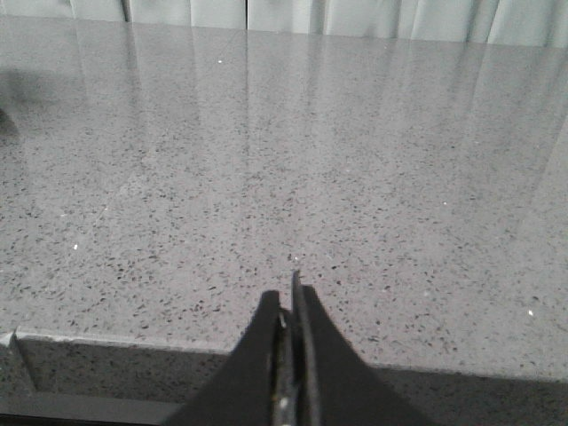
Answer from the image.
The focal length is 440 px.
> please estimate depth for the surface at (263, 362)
7.9 cm.
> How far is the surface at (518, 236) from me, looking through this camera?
25.8 cm.
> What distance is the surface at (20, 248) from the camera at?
22.8 cm.
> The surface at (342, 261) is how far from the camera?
23.1 cm.
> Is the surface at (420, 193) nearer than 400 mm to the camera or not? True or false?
True.
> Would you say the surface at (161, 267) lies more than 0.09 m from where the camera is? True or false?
True.
